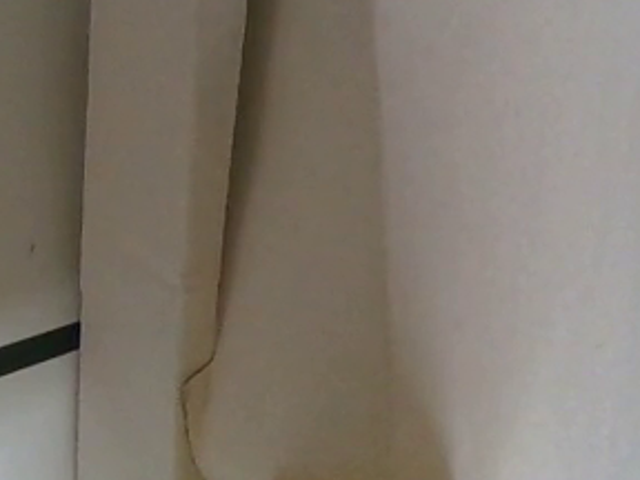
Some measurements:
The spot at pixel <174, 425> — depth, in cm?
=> 10.5
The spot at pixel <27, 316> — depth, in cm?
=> 11.5
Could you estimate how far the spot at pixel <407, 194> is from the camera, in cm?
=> 8.4
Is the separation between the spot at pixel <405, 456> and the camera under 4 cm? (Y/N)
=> N
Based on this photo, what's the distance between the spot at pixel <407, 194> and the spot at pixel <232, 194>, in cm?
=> 2.1
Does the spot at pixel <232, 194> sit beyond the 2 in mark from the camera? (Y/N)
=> Y
